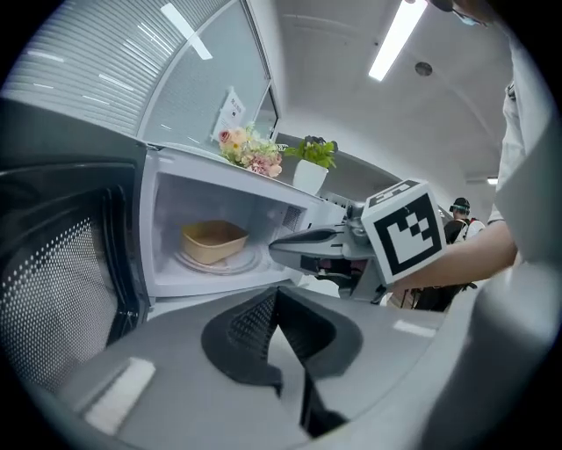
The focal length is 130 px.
Q: What distance is there between pixel x=270, y=214 and the turntable at x=220, y=262? (in millimetres)
A: 192 mm
Q: Of the two, pixel x=270, y=214 and pixel x=243, y=158, which one is farther back?
A: Pixel x=270, y=214
Q: Estimate the camera's range to the turntable at x=220, y=262. (in millimetres)
A: 284 mm
Q: Of pixel x=226, y=182 and pixel x=245, y=144, which is a longer way from the camera?
A: Pixel x=245, y=144
